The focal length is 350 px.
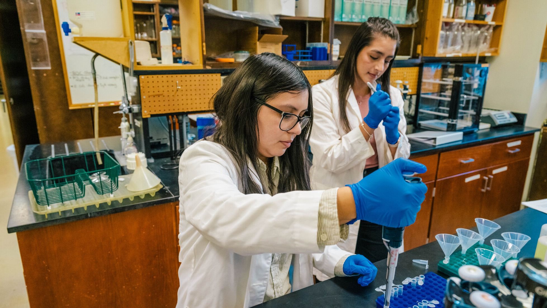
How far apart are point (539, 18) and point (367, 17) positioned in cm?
159

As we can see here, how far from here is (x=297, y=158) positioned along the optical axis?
1.17 metres

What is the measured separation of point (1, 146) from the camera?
6605mm

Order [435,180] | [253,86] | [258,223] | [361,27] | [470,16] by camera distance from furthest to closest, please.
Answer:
[470,16], [435,180], [361,27], [253,86], [258,223]

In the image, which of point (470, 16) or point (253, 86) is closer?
point (253, 86)

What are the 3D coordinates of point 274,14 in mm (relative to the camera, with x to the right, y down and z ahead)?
(8, -941, 2332)

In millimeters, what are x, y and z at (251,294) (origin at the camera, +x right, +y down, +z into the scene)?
(-60, 390, 956)

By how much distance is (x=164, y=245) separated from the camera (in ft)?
5.78

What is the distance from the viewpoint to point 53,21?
3350 millimetres

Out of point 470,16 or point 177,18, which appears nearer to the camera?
point 470,16

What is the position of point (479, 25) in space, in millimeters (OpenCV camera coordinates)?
(1951, -1215, 3273)

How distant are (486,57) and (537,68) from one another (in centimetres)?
50

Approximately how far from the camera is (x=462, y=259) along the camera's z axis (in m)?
1.10

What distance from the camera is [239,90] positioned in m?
0.96

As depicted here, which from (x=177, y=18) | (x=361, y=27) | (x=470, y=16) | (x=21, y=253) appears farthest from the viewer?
(x=177, y=18)

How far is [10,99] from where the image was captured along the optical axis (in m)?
3.45

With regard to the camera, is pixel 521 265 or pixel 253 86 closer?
pixel 521 265

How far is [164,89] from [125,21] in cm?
41

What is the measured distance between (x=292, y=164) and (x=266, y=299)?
43 cm

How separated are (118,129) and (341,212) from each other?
3.77 meters

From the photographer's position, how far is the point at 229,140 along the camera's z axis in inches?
38.9

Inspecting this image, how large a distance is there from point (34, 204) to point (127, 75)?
107cm

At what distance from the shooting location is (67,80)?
137 inches
